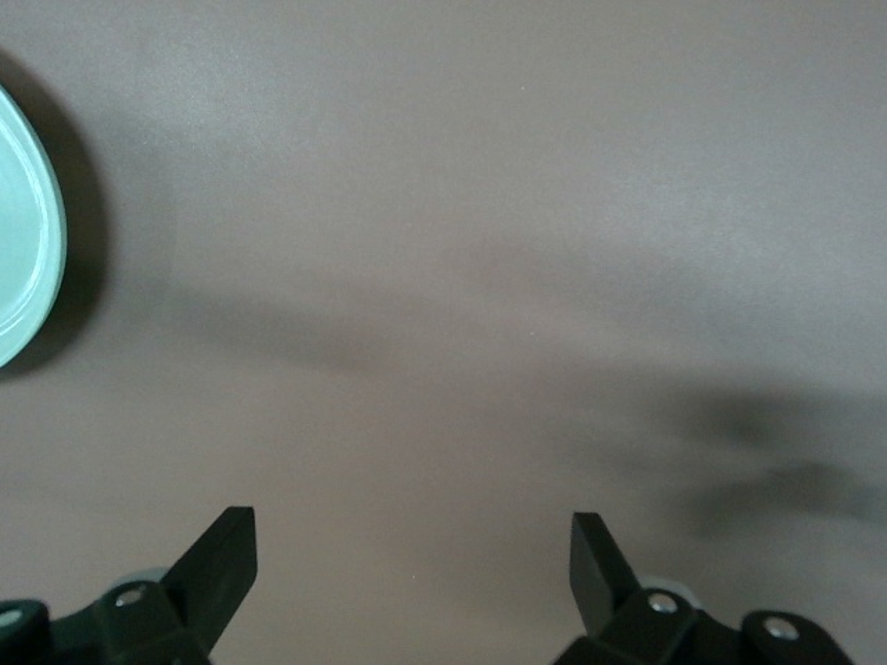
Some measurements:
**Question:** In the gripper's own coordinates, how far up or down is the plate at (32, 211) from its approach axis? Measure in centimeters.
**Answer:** Up: 11.9 centimeters

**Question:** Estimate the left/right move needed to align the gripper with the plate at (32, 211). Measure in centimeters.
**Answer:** Left: 21.0 centimeters

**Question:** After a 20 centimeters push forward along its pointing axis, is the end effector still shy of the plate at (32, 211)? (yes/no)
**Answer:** No

